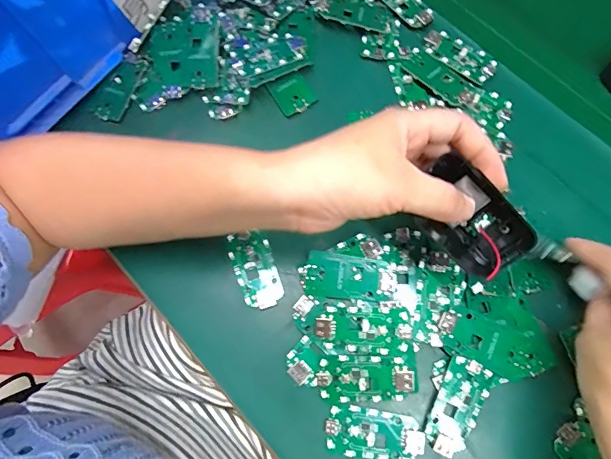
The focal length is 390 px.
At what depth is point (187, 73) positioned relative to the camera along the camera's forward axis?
0.33 meters

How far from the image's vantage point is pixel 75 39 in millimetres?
305

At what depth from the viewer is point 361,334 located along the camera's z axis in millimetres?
270

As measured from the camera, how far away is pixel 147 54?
340mm

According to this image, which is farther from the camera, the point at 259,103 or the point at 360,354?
the point at 259,103

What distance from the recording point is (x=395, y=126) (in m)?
0.21

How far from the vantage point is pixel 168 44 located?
0.33 m

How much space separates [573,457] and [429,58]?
314mm

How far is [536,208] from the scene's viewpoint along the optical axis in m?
0.30

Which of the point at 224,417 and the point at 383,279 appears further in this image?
the point at 224,417

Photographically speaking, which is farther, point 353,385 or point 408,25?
point 408,25

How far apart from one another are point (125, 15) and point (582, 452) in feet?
1.54

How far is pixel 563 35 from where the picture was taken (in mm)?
777

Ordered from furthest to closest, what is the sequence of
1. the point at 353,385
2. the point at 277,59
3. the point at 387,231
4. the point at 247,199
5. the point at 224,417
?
the point at 224,417
the point at 277,59
the point at 387,231
the point at 353,385
the point at 247,199

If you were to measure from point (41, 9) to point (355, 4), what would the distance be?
9.75 inches

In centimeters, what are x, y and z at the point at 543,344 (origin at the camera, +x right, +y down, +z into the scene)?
(16.8, 8.1, 27.6)

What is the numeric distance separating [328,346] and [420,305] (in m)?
0.07

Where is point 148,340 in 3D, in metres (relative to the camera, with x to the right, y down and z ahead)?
(-0.159, 0.112, 0.394)

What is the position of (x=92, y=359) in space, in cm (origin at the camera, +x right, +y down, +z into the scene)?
(-21.7, 13.2, 39.8)

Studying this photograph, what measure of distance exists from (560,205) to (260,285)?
0.785ft

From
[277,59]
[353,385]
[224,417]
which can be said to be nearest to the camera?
[353,385]

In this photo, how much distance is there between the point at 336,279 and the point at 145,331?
22.9cm

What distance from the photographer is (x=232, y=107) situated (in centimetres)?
32.9
